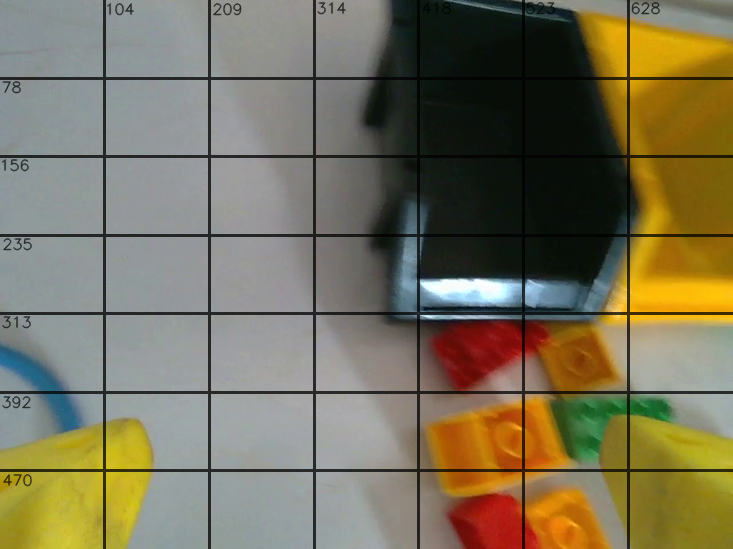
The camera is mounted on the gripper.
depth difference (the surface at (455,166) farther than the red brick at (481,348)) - 6.4 centimeters
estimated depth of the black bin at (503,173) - 30.4 centimeters
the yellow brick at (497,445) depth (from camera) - 19.6 centimeters
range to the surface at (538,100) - 28.7 centimeters
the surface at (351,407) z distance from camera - 22.7 centimeters
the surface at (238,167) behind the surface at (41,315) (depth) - 5.3 centimeters
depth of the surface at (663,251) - 30.6 centimeters
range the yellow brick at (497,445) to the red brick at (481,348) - 5.2 centimeters
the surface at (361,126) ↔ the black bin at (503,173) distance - 10.0 centimeters
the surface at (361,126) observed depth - 29.8 centimeters
